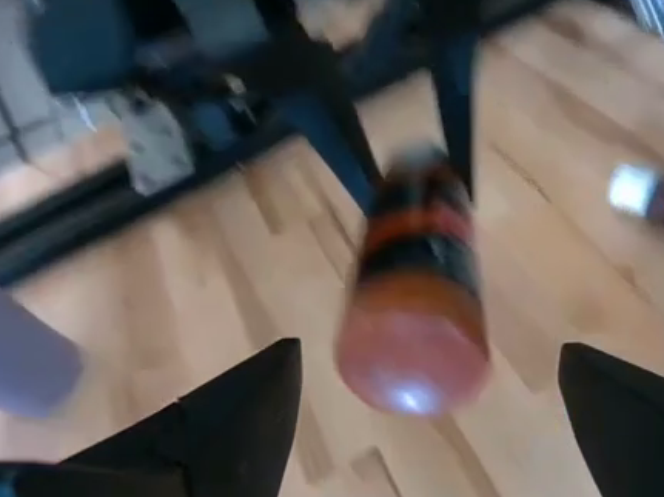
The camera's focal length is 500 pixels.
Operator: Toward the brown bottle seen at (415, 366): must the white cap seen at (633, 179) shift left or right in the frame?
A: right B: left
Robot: B
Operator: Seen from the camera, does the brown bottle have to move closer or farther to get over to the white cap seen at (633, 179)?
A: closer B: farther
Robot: B
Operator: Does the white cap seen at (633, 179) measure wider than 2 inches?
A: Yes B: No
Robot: B
